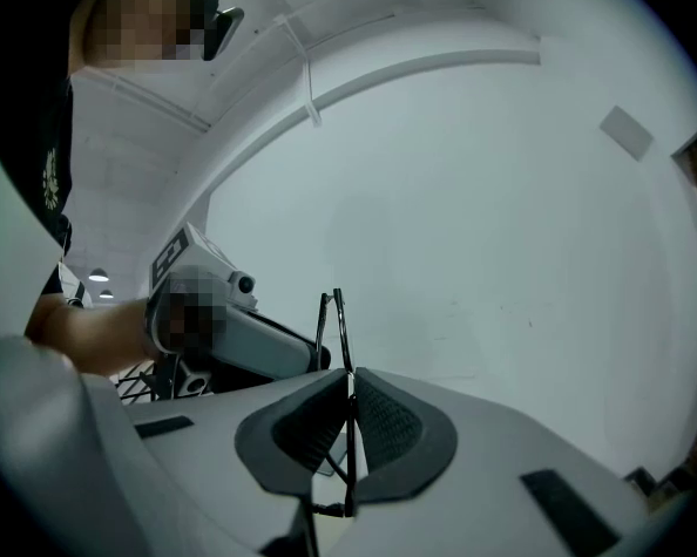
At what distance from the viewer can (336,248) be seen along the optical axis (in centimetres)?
59.1

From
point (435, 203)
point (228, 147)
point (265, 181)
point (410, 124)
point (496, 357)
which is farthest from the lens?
point (228, 147)

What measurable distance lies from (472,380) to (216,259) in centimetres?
58.1

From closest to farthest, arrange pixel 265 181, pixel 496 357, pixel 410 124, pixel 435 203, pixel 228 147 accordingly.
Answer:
pixel 496 357 < pixel 435 203 < pixel 410 124 < pixel 265 181 < pixel 228 147

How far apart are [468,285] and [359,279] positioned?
31.0cm

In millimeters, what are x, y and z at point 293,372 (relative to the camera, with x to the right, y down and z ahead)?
(-32, 55, 95)

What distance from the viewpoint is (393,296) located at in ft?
1.615

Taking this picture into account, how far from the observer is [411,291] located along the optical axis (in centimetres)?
47.3

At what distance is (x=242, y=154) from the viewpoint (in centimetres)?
92.9

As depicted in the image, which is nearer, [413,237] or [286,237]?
[413,237]

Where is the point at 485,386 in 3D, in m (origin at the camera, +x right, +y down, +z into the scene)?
(0.361, 0.285, 0.353)

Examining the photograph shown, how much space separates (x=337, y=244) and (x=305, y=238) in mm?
144

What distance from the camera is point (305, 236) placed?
654 mm

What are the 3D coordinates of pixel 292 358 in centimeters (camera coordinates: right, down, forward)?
(-3.3, 4.7, 9.7)

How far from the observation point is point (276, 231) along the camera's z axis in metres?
0.729

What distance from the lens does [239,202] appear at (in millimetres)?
915

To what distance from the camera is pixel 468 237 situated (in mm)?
421

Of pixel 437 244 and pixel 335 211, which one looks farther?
pixel 335 211

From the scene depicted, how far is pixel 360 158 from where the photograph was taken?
59.1cm

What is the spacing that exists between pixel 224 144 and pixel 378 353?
198.9cm

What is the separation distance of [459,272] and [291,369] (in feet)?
1.539

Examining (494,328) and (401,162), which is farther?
(401,162)

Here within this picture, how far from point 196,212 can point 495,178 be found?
7.191ft
